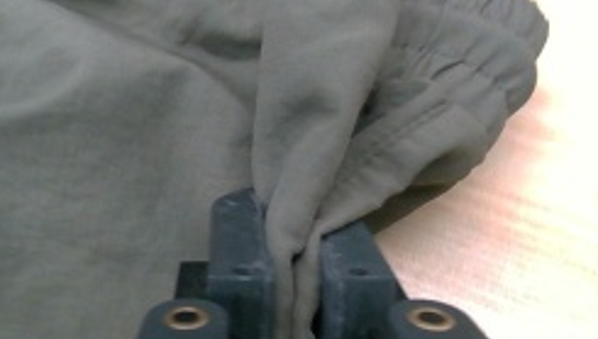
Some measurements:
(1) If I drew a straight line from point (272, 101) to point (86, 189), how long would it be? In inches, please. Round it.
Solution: 2 inches
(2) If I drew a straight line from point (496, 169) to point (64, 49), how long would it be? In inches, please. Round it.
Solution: 4 inches
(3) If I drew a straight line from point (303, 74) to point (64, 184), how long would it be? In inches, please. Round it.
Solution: 2 inches
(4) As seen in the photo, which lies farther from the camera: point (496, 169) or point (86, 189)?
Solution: point (496, 169)
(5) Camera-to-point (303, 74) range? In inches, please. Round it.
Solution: 4 inches
